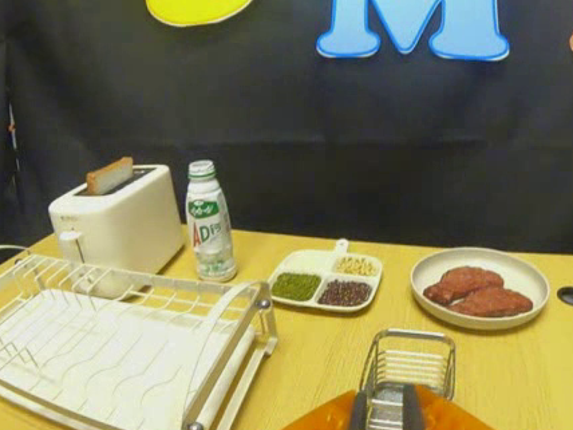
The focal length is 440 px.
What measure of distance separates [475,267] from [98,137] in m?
0.83

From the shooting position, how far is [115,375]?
44.1 centimetres

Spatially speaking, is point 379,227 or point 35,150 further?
point 35,150

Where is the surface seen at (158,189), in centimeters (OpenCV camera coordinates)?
(-20.9, -4.6, 68.9)

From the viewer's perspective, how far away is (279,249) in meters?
0.76

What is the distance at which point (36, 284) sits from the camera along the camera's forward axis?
0.61m

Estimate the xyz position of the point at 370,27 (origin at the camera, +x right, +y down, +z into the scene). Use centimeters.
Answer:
(13.1, -38.3, 70.5)

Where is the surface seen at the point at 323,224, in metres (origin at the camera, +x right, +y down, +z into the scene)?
(0.071, 0.021, 0.858)

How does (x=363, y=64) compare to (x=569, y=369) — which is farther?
(x=363, y=64)

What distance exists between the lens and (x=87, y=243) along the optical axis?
560 millimetres

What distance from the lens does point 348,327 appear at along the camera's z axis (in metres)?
0.53

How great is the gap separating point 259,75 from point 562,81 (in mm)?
562

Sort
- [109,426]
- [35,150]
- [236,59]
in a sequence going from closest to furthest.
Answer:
[109,426] → [236,59] → [35,150]

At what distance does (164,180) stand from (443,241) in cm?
52.9

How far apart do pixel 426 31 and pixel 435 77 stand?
0.320ft

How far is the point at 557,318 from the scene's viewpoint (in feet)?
1.58

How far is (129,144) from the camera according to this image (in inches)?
35.85

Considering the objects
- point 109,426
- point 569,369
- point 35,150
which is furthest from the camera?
point 35,150

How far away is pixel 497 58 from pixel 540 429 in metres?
0.67

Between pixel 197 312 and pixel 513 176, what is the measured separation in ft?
1.98

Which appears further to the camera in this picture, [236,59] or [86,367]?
[236,59]

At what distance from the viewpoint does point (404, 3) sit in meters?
0.67

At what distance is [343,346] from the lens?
49.3 centimetres
